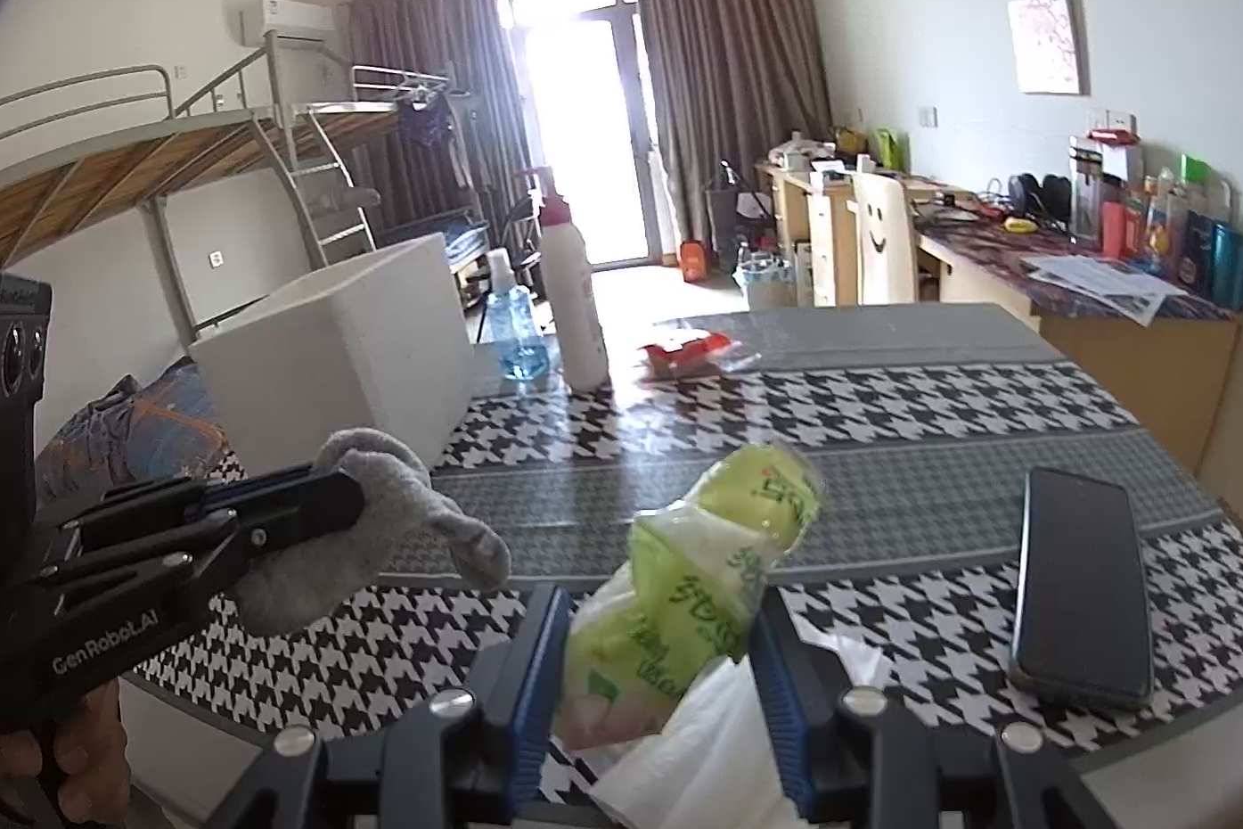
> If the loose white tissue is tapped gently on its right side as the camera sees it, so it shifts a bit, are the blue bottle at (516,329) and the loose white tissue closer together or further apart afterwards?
closer together
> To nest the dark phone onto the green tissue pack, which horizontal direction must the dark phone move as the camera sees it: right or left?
left
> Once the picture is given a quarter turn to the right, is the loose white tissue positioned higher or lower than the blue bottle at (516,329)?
lower
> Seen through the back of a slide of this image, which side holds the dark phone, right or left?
left
